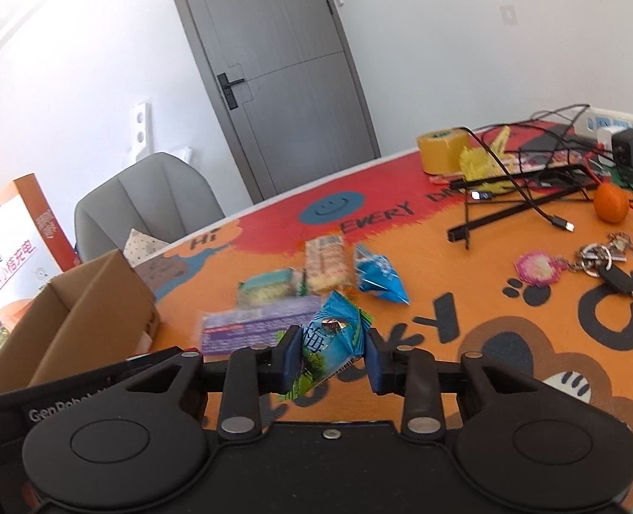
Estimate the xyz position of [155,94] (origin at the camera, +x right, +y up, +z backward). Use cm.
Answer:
(-95.7, 95.1, -151.0)

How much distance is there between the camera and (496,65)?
0.627 metres

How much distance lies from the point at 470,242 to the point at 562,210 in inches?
4.75

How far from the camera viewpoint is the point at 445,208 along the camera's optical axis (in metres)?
0.337

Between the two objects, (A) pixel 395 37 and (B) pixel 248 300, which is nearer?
(B) pixel 248 300

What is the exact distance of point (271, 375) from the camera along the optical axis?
0.092 metres

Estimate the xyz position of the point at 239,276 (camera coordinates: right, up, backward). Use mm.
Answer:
(-90, -23, -362)

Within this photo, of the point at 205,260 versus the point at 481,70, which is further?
the point at 481,70

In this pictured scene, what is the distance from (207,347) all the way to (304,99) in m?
1.797

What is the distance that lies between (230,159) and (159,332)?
5.476ft

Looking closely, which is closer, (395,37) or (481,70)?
(481,70)

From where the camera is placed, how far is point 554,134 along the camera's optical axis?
0.421 m

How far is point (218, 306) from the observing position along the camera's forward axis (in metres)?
0.324

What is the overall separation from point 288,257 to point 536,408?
31.9 cm

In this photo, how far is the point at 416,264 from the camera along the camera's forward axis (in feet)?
0.899

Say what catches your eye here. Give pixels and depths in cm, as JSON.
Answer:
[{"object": "pink tag", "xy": [539, 268], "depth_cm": 21.1}, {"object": "blue-green snack bag", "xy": [329, 347], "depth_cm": 12.9}]

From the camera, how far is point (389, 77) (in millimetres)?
1311

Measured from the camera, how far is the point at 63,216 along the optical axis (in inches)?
65.72
